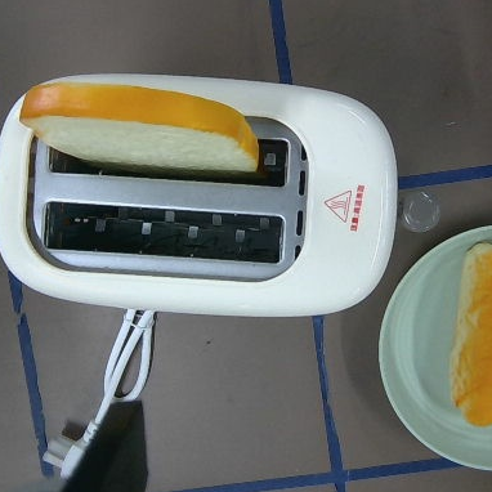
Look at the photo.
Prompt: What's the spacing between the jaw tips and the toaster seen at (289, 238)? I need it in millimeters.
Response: Around 169 mm, I'd say.

